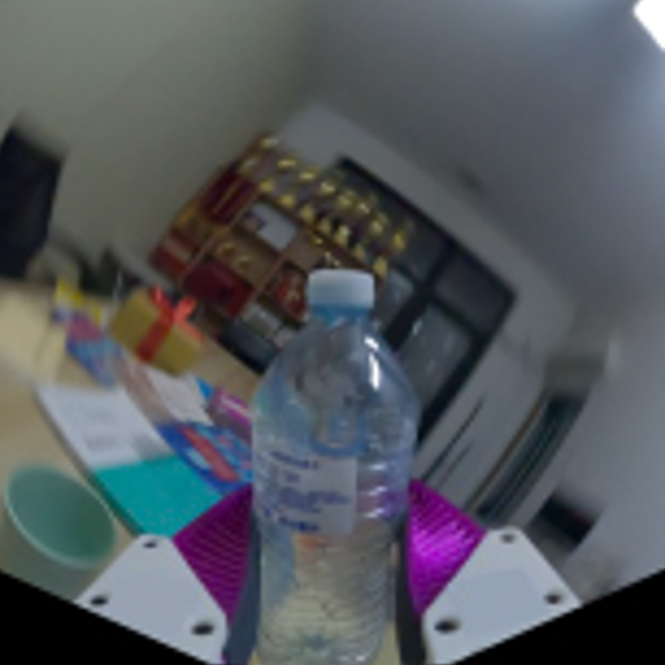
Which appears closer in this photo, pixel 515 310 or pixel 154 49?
pixel 154 49

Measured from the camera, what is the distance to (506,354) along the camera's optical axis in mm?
3736

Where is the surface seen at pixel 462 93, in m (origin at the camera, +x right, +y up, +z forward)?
(0.920, 1.688, 2.173)

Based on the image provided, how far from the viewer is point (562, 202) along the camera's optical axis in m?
2.50

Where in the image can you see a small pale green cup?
(49,515)

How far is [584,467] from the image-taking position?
2.35 meters

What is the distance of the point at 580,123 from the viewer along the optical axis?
1.69 metres

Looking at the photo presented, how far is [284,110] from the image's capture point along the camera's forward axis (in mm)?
3159

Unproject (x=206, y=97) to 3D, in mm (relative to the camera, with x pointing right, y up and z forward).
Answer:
(-840, 1563, 2072)

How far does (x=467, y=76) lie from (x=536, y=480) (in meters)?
3.28

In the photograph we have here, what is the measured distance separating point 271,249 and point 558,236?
2622 mm

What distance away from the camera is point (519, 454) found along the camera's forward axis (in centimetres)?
355.4

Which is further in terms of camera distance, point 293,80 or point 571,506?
point 293,80

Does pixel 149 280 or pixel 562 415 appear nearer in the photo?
pixel 149 280

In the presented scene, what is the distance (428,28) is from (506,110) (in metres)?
0.78

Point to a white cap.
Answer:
[341, 293]

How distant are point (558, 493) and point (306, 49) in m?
4.14

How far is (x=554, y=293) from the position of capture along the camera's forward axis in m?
3.77

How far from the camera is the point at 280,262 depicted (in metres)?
3.23
